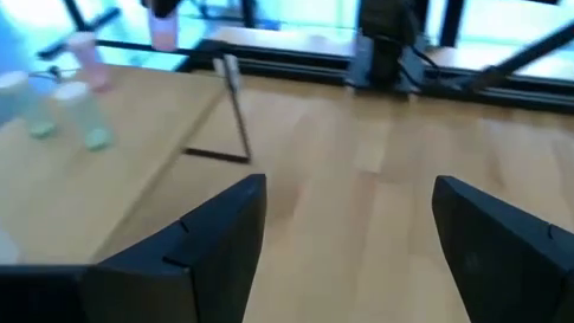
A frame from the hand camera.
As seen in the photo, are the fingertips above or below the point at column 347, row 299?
In the photo, the fingertips are above the point at column 347, row 299.
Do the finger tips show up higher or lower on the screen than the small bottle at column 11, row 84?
In the camera image, the finger tips appear lower than the small bottle at column 11, row 84.
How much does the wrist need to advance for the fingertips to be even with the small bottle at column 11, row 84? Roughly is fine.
The small bottle at column 11, row 84 is 0.23 meters ahead.
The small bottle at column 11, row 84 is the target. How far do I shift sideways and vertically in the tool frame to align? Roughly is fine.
In the tool frame, pointing the fingers straight at the small bottle at column 11, row 84 calls for a shift of 0.28 meters to the left and 0.02 meters down.
